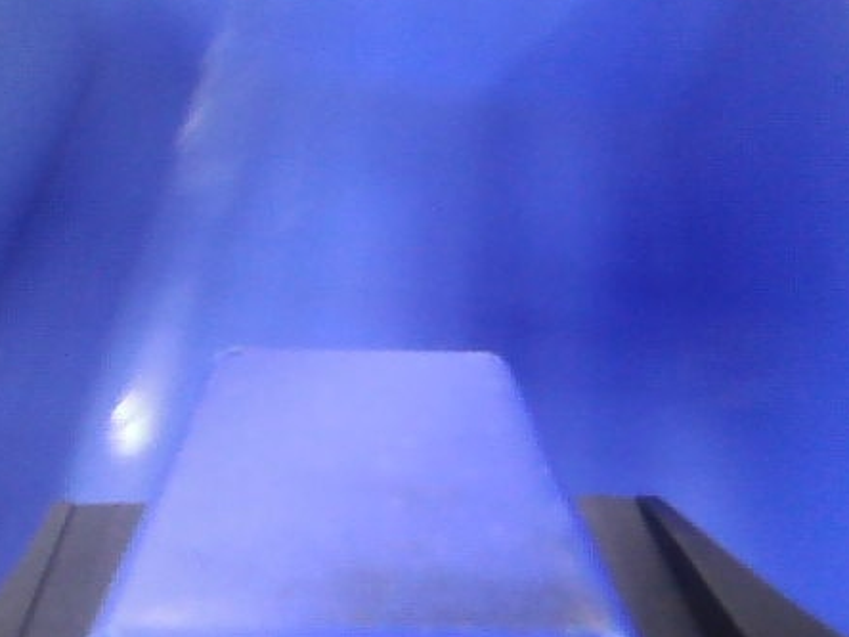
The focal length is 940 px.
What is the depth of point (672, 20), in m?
0.462
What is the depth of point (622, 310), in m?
0.428
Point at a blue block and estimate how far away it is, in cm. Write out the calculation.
Position in the image: (362, 601)
Opposite edges: (121, 574), (603, 574)
Size in pixels = 603 − 121 = 482 px
Physical size ≈ 3.8 cm
Depth = focal length × physical size ÷ size in pixels = 940 × 3.8 ÷ 482 = 7.4 cm
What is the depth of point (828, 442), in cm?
29.8
